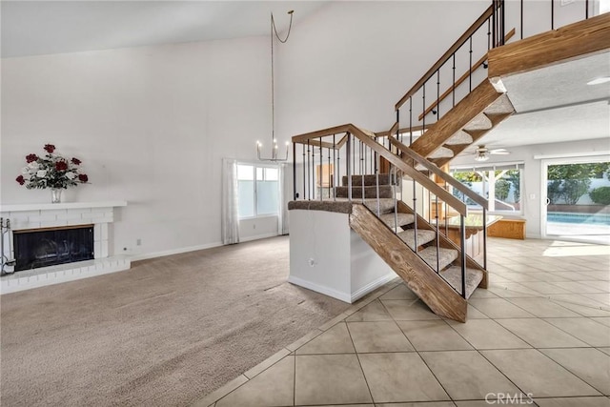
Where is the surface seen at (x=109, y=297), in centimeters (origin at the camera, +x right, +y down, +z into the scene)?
(-240, 116, 317)

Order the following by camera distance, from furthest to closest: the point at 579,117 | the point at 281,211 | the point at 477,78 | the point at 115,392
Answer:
the point at 281,211
the point at 477,78
the point at 579,117
the point at 115,392

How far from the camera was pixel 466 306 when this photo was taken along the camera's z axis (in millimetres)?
2365

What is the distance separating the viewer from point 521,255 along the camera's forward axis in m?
4.77

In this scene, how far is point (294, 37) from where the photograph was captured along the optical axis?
7410 mm

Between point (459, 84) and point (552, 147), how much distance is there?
145 inches

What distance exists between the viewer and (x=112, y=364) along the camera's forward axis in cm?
191

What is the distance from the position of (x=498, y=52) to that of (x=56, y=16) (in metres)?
5.00

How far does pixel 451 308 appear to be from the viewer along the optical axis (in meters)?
2.43

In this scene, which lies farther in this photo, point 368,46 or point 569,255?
point 368,46

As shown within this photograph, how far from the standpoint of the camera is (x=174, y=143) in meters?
5.41

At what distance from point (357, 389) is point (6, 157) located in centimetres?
543

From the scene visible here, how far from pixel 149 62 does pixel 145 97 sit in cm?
70

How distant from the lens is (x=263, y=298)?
3062 millimetres

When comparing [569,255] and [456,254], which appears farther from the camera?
[569,255]

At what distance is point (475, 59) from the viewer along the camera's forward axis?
453 cm

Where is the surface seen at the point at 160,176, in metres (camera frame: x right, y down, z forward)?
(-2.92, -0.54, 5.21)

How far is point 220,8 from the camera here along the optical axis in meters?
4.87

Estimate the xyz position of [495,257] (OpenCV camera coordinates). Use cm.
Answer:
(345, 99, 468)

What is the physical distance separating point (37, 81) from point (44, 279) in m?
2.98

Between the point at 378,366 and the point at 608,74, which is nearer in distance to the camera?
the point at 378,366

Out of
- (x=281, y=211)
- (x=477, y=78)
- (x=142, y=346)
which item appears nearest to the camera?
(x=142, y=346)

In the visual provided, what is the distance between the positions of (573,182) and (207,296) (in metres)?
8.37
